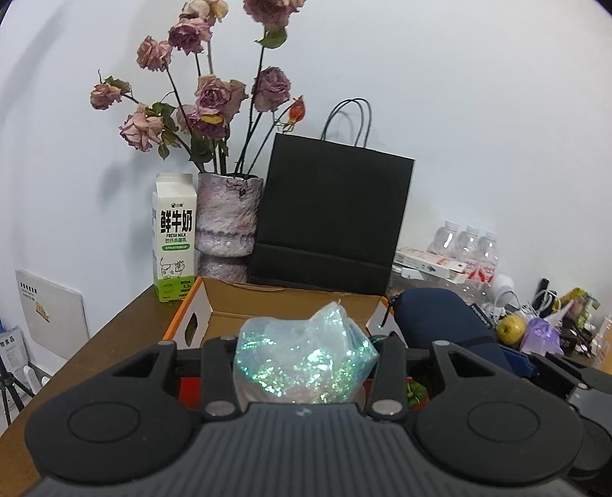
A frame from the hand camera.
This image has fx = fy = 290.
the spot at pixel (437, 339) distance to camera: 163 mm
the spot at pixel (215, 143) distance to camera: 436 mm
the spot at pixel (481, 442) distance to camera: 41 mm
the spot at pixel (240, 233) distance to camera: 503 mm
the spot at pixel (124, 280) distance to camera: 660 mm
